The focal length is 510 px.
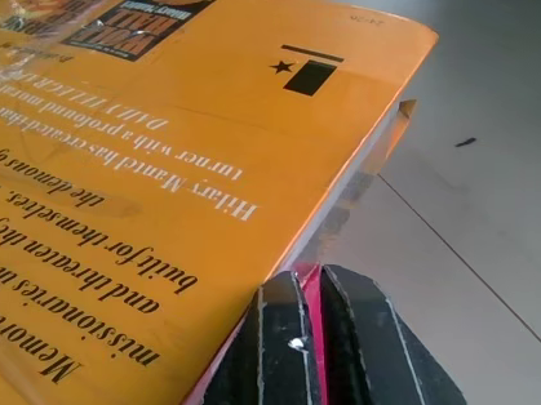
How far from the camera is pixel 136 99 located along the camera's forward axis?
5.60 inches

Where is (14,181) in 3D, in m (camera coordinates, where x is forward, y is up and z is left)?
(0.125, 0.005, 0.064)

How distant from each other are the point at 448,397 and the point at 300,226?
5.1 cm

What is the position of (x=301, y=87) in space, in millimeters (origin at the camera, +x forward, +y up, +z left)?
(139, 31, -8)

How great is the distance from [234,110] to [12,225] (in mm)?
61

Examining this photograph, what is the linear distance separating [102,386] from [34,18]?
14.6 cm

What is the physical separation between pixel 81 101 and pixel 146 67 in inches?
0.85

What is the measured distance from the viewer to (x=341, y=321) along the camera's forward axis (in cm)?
7.7

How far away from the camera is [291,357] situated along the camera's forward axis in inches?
2.68

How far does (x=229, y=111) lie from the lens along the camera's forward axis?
135 mm

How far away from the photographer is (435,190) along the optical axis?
17.7 centimetres

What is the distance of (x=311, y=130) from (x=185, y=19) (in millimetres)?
71

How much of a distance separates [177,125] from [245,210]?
3.6cm

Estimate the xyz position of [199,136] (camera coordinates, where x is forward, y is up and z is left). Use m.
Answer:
(0.130, 0.017, 0.018)

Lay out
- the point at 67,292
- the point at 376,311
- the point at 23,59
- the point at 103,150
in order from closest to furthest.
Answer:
the point at 376,311, the point at 67,292, the point at 103,150, the point at 23,59

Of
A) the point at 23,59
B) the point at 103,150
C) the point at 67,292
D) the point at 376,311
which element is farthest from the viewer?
the point at 23,59

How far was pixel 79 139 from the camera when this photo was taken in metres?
0.13

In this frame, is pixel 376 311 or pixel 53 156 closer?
pixel 376 311

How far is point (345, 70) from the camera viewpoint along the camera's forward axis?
5.62 inches

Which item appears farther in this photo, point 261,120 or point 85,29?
point 85,29

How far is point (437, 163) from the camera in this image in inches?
7.35

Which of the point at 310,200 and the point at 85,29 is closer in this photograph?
the point at 310,200

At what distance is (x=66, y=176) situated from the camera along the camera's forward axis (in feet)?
0.41
